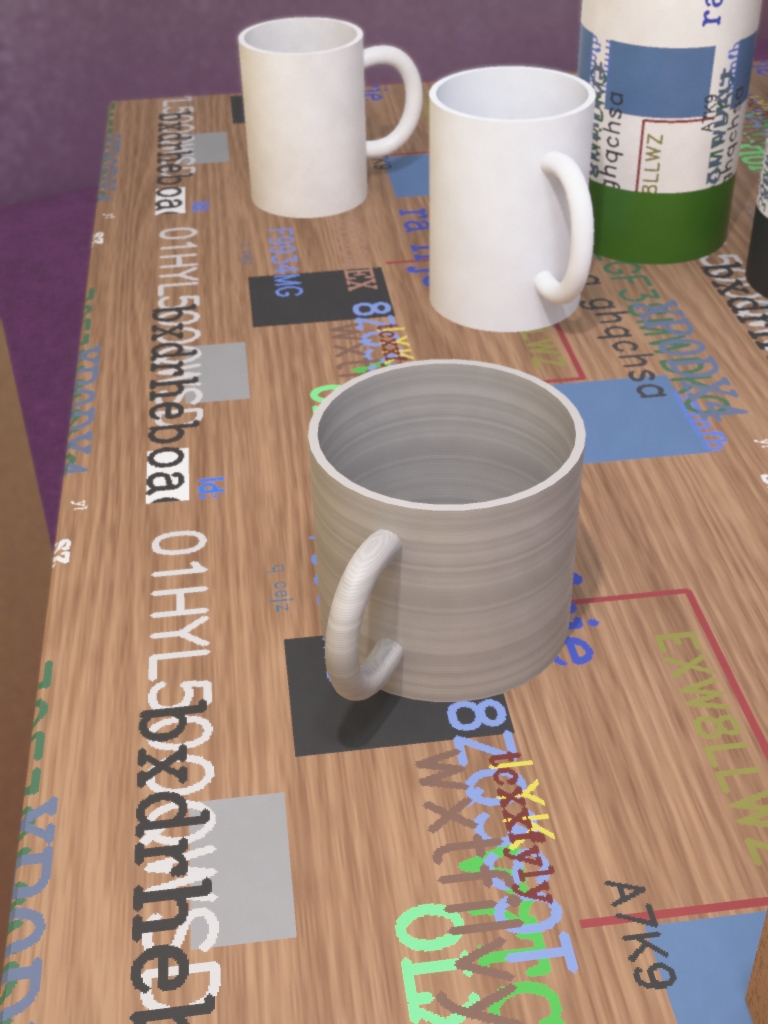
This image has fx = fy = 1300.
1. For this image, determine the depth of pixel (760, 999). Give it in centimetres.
32.7 centimeters or so.
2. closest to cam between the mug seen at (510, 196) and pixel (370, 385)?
Pixel (370, 385) is closer to the camera.
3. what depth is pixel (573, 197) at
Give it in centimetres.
It's roughly 56.5 centimeters from the lens.
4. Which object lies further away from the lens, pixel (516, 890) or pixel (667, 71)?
Pixel (667, 71) is farther.
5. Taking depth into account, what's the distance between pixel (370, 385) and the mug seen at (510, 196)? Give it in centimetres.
Roughly 18.5 centimeters in a straight line.
